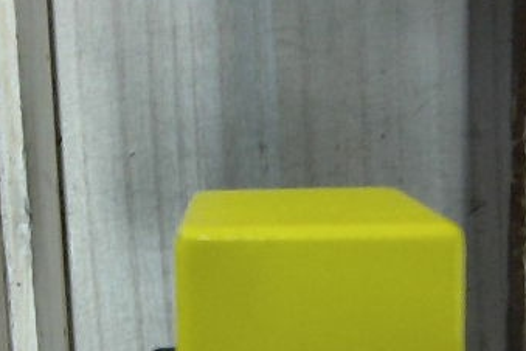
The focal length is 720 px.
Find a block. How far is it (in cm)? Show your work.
Location: (321, 295)
Endpoints: (177, 349), (463, 349)
Apparent span = 463 − 177 = 286 px
Real span ≈ 5.0 cm
Distance from the camera = focal length × real span / apparent span = 720 × 5.0 / 286 = 12.6 cm
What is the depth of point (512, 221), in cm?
17.9
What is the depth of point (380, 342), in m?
0.125
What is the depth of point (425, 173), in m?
0.255
